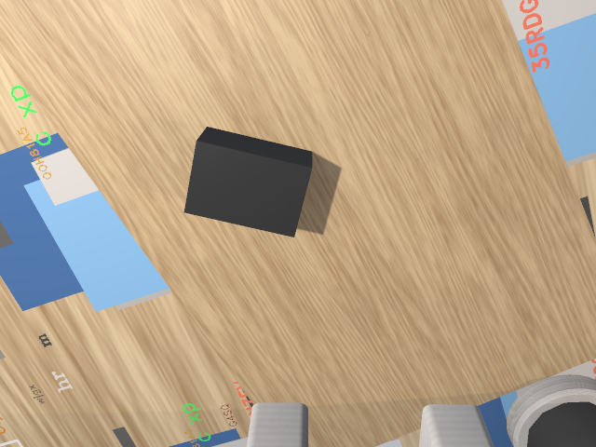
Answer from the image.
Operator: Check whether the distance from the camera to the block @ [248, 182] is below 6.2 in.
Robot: No.
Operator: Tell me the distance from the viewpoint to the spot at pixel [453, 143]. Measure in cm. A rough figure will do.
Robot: 39 cm.
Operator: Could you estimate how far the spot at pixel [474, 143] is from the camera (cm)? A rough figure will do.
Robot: 39 cm.
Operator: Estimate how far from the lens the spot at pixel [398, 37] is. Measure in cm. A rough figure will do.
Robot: 36 cm.
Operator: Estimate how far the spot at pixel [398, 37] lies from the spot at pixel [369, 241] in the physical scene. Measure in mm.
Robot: 142 mm.
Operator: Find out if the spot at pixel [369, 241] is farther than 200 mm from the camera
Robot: Yes.
